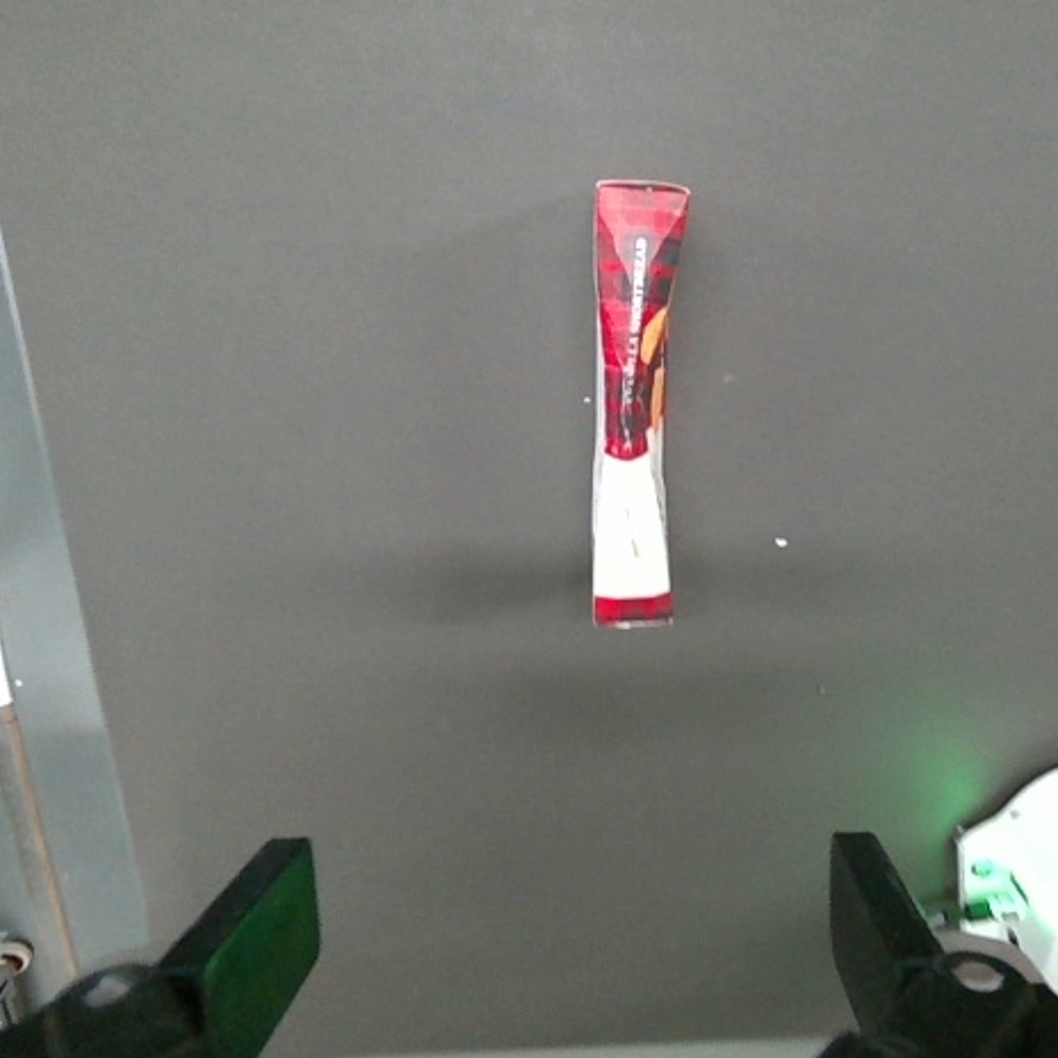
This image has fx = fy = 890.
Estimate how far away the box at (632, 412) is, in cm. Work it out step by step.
Actual size ≈ 21.2 cm
Edge pixels: (623, 625), (642, 183)
Apparent size = √((642 − 623)² + (625 − 183)²) = 442 px
Depth = focal length × actual size ÷ apparent size = 890 × 21.2 ÷ 442 = 42.7 cm
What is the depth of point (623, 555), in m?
0.442
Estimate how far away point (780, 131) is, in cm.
47.2
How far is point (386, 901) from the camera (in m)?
0.636
